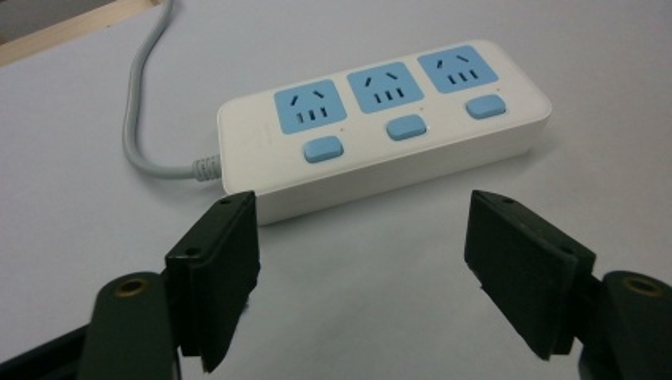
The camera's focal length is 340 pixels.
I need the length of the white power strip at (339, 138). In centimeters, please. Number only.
16.4

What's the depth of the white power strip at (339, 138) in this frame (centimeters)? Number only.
16.9

